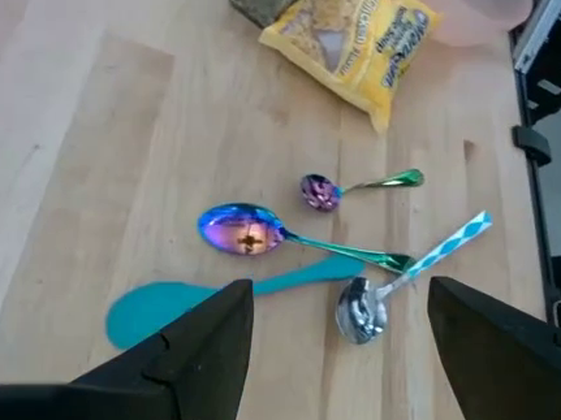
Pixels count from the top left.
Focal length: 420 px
Which is closer to the gripper's fingertips, the teal spoon at pixel (155,303) or the ramen packet? Answer in a sentence.

Considering the teal spoon at pixel (155,303) and the ramen packet, the one nearest the gripper tips turns out to be the teal spoon.

